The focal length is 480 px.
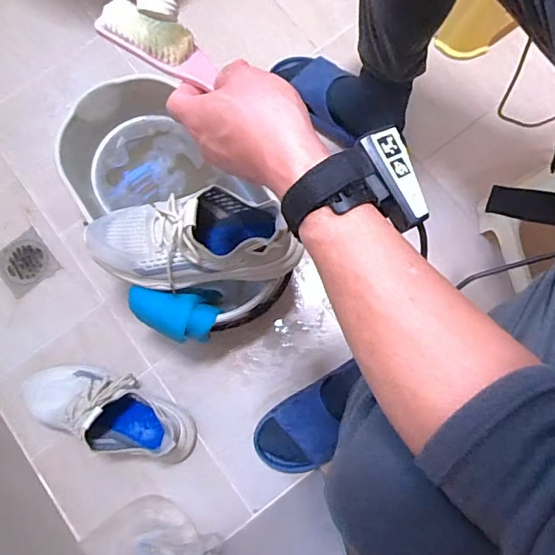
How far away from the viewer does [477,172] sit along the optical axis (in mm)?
856

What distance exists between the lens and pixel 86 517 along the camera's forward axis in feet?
2.578

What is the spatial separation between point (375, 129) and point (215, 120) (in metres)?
0.584

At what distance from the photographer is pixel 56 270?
88.2cm

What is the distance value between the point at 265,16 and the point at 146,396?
0.751m

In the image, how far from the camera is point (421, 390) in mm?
243

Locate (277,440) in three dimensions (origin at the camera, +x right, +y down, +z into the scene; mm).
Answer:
(-1, 259, 762)

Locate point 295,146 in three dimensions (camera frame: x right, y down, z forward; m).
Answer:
(0.011, -0.081, 0.295)

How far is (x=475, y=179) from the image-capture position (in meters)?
0.851

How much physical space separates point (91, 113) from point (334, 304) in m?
0.644

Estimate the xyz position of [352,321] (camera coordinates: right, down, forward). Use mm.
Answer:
(43, 25, 276)

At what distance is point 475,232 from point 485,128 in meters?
0.209

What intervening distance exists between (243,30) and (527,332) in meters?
0.821

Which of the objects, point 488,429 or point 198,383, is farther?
point 198,383

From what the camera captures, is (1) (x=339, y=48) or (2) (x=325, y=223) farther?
(1) (x=339, y=48)

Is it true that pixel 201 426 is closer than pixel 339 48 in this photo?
Yes

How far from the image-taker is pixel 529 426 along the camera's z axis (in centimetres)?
21.9

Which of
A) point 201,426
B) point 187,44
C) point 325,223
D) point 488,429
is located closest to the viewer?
point 488,429

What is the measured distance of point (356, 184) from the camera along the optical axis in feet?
0.946

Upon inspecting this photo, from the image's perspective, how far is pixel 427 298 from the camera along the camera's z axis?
0.865ft

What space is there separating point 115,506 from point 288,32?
903 millimetres

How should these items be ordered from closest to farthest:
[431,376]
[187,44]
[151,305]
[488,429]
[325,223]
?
[488,429] < [431,376] < [325,223] < [187,44] < [151,305]

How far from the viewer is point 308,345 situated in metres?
0.829
